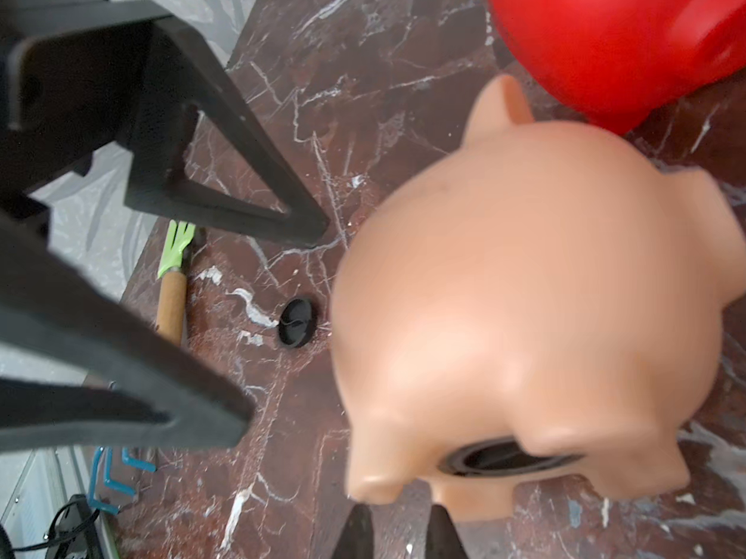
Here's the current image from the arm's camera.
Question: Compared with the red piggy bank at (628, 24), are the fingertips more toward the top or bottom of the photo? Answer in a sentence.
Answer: The fingertips are closer to the bottom edge than the red piggy bank at (628, 24).

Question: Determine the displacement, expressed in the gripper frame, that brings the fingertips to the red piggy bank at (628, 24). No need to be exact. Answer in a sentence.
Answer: The move is 3 inches to the right, 4 inches up and 3 inches forward.

